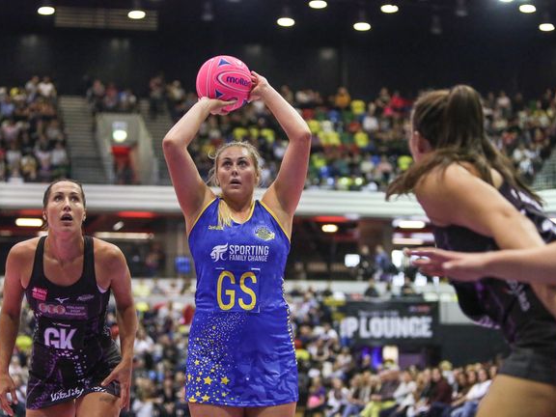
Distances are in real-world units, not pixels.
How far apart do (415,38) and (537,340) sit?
34.0 metres

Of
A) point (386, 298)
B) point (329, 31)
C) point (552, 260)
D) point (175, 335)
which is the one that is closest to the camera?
point (552, 260)

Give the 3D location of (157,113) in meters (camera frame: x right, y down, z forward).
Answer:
(-3.78, -2.99, 31.81)

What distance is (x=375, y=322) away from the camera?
2115 centimetres

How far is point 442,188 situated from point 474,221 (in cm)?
15

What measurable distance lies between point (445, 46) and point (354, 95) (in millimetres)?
3797

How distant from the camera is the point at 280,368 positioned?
5.05 meters

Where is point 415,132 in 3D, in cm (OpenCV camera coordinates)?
(48, -26, 355)

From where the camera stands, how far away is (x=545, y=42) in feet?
119

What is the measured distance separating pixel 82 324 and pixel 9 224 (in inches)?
989

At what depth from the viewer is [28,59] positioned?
34564 mm

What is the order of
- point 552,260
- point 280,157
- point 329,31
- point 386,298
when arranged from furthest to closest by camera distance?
point 329,31 → point 280,157 → point 386,298 → point 552,260

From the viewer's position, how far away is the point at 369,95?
119 ft

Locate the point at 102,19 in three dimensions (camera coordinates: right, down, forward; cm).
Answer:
(-605, -651, 3484)

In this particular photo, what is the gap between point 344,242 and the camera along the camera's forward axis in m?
31.1

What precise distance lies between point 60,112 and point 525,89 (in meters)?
16.6

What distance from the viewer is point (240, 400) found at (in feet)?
16.2

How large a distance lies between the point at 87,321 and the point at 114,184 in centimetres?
2319

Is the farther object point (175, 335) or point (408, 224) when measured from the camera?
point (408, 224)

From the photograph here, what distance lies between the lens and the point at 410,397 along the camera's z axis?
16084mm

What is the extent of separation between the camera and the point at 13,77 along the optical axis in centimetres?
3433

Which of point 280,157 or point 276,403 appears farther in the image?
point 280,157

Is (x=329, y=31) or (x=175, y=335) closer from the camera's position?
(x=175, y=335)
